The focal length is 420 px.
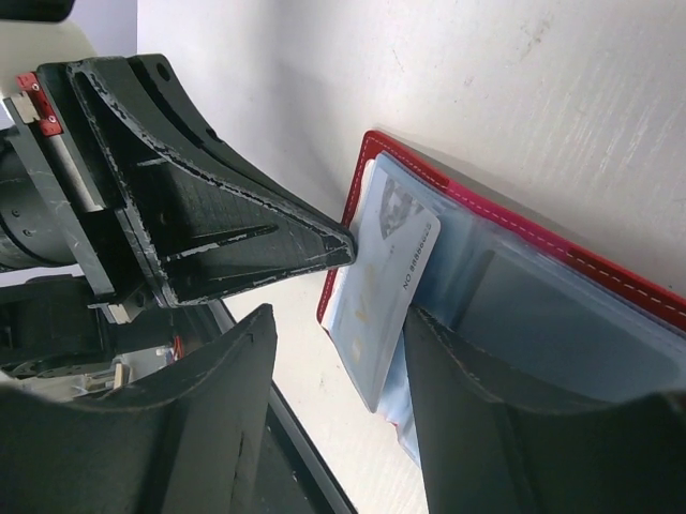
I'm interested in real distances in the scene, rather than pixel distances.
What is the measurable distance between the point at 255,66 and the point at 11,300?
27.6 cm

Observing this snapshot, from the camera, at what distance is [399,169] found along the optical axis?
0.524 ft

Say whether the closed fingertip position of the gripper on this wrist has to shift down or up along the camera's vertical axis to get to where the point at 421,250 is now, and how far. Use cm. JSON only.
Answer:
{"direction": "up", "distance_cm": 2.2}

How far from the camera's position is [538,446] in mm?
49

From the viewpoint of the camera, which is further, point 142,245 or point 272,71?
point 272,71

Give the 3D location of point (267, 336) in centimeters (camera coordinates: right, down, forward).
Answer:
(-2.4, 2.3, 12.9)

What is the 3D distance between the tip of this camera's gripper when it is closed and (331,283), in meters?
0.063

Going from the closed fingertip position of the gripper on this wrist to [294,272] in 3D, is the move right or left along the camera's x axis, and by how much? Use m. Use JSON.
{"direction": "left", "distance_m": 0.021}

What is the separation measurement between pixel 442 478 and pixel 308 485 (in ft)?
0.645

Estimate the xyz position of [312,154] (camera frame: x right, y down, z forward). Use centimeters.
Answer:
(-1.7, -5.6, 21.8)

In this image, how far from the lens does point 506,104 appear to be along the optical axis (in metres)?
0.129

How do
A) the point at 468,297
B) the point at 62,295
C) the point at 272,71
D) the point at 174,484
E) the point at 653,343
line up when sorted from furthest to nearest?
the point at 62,295, the point at 272,71, the point at 468,297, the point at 653,343, the point at 174,484

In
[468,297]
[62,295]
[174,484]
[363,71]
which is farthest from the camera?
[62,295]

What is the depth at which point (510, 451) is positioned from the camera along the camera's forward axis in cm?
5.5

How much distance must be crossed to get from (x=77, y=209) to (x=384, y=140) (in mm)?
123

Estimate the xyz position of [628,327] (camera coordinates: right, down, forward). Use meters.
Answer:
(0.069, 0.016, 0.100)

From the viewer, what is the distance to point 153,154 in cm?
16.5

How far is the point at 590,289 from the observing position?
10.7 centimetres

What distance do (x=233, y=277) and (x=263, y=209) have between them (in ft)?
0.122

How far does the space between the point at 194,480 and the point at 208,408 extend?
1.1 centimetres

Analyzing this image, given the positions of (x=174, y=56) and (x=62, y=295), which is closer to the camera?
(x=62, y=295)

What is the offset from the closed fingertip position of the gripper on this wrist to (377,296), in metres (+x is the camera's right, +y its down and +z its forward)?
(0.015, -0.004, 0.018)

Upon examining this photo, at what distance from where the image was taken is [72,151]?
0.150m

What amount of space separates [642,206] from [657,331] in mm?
31

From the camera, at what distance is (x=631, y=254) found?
0.347 ft

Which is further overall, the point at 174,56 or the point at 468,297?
the point at 174,56

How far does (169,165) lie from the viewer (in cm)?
16.7
